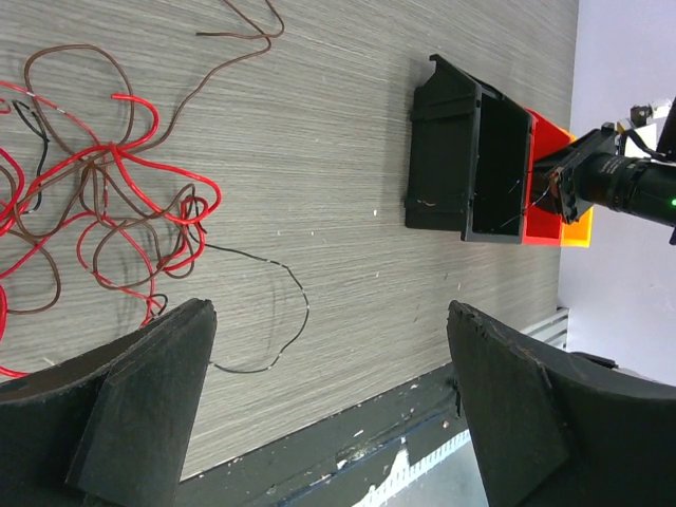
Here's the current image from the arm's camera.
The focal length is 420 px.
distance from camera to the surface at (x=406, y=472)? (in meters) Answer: Approximately 0.481 m
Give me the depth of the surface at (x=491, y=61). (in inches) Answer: Approximately 20.7 in
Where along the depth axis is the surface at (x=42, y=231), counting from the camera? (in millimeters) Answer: Approximately 223 mm
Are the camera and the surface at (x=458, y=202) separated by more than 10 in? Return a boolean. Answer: True
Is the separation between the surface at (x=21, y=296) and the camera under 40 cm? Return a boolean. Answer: True
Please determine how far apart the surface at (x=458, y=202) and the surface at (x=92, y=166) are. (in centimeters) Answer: Approximately 29.1 cm
